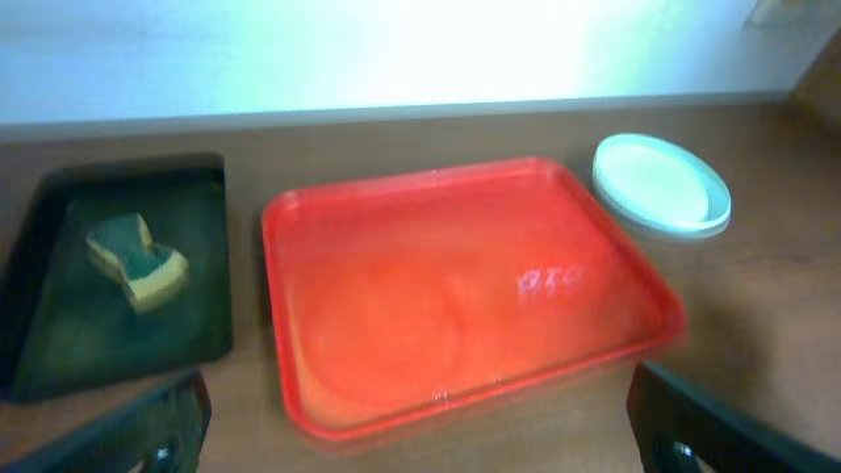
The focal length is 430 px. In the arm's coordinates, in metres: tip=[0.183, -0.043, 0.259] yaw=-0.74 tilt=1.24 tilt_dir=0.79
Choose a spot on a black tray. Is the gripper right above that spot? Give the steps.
Black tray: pixel (80, 343)
Spot straight below the gripper: below the picture
Offset right in the picture ≈ -0.273 m
Offset up in the picture ≈ 0.150 m
Picture right, in the arm's axes = (cos(yaw), sin(yaw)) = (cos(-0.74), sin(-0.74)) = (0.738, -0.674)
Picture up, in the arm's axes = (-sin(yaw), cos(yaw)) = (0.674, 0.738)
Move = offset right × picture right + offset up × picture up = -0.273 × (0.738, -0.674) + 0.150 × (0.674, 0.738) = (-0.100, 0.295) m
Goal = tip + move = (0.183, -0.043) + (-0.100, 0.295) = (0.083, 0.252) m
Distance to move = √((-0.100)² + 0.295²) = 0.311 m
Lined up (within 0.02 m)? 0.311 ≥ 0.02, so no
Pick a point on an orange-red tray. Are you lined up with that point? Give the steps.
Orange-red tray: pixel (463, 283)
Spot straight below the gripper: below the picture
Offset right in the picture ≈ 0.072 m
Offset up in the picture ≈ 0.244 m
Picture right, in the arm's axes = (cos(yaw), sin(yaw)) = (cos(-0.74), sin(-0.74)) = (0.738, -0.674)
Picture up, in the arm's axes = (-sin(yaw), cos(yaw)) = (0.674, 0.738)
Move = offset right × picture right + offset up × picture up = 0.072 × (0.738, -0.674) + 0.244 × (0.674, 0.738) = (0.218, 0.132) m
Goal = tip + move = (0.183, -0.043) + (0.218, 0.132) = (0.401, 0.089) m
Distance to move = √(0.218² + 0.132²) = 0.255 m
Lined up (within 0.02 m)? 0.255 ≥ 0.02, so no
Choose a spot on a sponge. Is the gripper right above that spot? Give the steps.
Sponge: pixel (141, 263)
Spot straight below the gripper: below the picture
Offset right in the picture ≈ -0.245 m
Offset up in the picture ≈ 0.223 m
Picture right, in the arm's axes = (cos(yaw), sin(yaw)) = (cos(-0.74), sin(-0.74)) = (0.738, -0.674)
Picture up, in the arm's axes = (-sin(yaw), cos(yaw)) = (0.674, 0.738)
Move = offset right × picture right + offset up × picture up = -0.245 × (0.738, -0.674) + 0.223 × (0.674, 0.738) = (-0.031, 0.330) m
Goal = tip + move = (0.183, -0.043) + (-0.031, 0.330) = (0.152, 0.287) m
Distance to move = √((-0.031)² + 0.330²) = 0.331 m
Lined up (within 0.02 m)? 0.331 ≥ 0.02, so no
